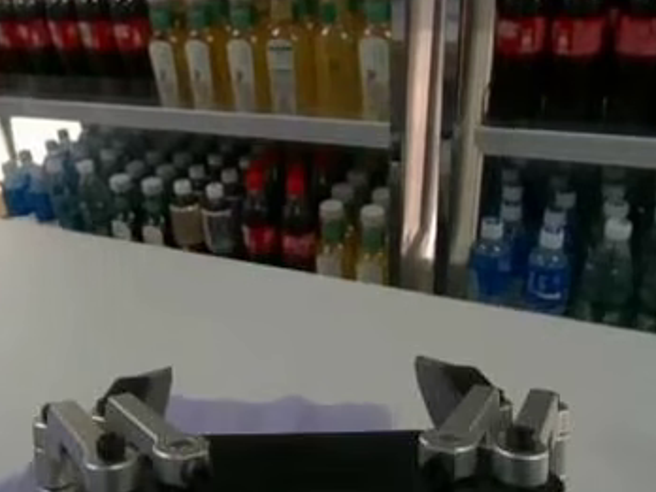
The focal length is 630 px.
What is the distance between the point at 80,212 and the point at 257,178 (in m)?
0.441

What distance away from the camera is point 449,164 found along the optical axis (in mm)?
864

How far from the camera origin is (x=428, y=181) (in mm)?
833

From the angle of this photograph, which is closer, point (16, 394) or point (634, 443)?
point (634, 443)

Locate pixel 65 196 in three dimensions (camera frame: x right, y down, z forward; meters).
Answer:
(-0.540, -0.101, 1.243)

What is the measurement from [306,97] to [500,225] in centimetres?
34.9

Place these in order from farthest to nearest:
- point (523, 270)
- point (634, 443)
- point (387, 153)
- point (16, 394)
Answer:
point (387, 153) → point (523, 270) → point (16, 394) → point (634, 443)

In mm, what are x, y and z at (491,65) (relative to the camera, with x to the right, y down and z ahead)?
(213, -238, 839)

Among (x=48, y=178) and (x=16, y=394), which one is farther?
(x=48, y=178)

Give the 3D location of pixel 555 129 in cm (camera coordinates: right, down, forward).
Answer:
(29.7, -15.4, 84.4)

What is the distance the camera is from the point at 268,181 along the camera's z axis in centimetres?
106.1

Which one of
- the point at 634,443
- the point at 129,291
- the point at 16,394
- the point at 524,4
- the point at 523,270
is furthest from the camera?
the point at 523,270

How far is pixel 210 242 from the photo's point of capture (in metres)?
1.118

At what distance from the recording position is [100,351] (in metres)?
0.377

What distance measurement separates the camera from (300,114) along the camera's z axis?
3.184ft

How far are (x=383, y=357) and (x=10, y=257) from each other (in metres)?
0.315

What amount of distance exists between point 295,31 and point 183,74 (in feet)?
0.703

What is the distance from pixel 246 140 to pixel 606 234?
698mm

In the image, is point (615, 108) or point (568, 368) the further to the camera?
point (615, 108)

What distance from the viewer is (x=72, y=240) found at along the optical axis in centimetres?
50.2

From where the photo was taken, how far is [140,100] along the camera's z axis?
42.22 inches

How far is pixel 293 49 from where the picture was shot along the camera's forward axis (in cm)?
92.8

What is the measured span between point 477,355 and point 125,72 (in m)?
0.909
